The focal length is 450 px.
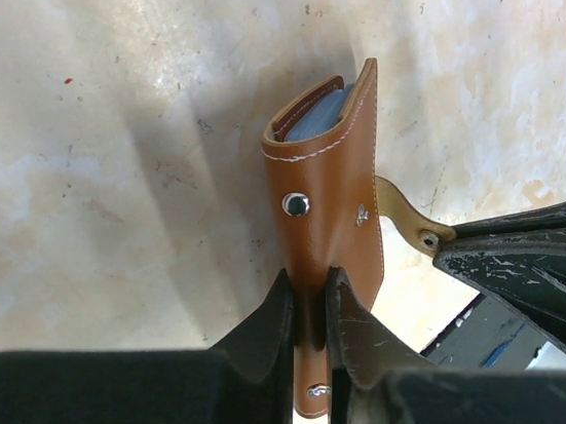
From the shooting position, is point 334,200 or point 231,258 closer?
point 334,200

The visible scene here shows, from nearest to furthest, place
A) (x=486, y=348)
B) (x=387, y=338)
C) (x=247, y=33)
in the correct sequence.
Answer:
(x=387, y=338), (x=247, y=33), (x=486, y=348)

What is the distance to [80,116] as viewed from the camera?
0.396 ft

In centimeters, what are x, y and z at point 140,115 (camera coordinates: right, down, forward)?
(-4.0, -2.7, 12.9)

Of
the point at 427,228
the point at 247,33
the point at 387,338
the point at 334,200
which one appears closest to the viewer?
the point at 387,338

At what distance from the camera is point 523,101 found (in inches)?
9.85

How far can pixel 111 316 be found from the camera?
140 millimetres

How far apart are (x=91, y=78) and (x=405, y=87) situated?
0.125m

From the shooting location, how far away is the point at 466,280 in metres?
0.174

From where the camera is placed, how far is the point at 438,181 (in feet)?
0.729

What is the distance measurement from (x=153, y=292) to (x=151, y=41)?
0.076m

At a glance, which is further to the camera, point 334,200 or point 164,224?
point 164,224

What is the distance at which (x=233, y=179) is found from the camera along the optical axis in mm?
153

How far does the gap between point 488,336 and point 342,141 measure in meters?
0.255

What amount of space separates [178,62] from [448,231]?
117 mm

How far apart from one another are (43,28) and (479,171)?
215 mm

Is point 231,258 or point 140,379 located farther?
point 231,258

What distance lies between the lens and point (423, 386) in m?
0.035

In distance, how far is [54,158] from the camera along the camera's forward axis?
120 mm

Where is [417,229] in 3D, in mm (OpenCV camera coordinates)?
(55, 7, 178)

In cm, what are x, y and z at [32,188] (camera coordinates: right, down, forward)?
(-6.5, -0.6, 11.9)

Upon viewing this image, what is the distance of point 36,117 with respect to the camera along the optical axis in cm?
11.5

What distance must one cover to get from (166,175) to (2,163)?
4.2 centimetres
